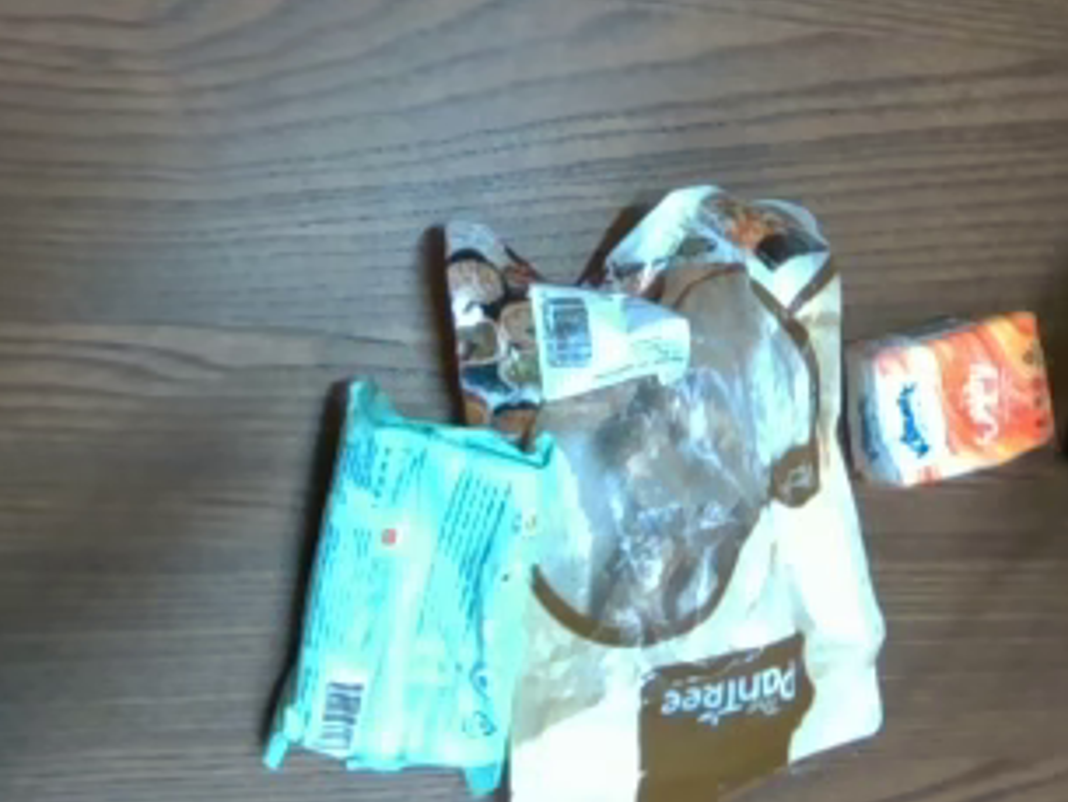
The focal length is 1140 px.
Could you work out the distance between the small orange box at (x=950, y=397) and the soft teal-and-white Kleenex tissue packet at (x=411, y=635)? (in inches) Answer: About 8.4 inches.
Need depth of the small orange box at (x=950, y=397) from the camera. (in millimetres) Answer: About 416 millimetres.
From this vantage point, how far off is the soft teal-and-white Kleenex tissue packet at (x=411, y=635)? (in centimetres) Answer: About 36.3 centimetres.
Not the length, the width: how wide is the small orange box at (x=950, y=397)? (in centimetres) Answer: About 5.4 centimetres.
